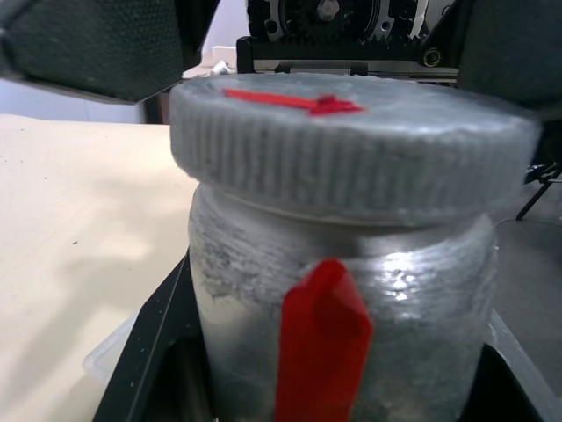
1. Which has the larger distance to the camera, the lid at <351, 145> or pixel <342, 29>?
pixel <342, 29>
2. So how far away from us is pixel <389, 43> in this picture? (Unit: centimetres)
10.9 centimetres
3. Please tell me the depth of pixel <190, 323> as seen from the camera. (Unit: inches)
2.5 inches
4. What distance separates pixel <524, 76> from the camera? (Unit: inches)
2.6 inches
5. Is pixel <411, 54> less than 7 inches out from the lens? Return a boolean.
true
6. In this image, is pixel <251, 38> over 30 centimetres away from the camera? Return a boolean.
false
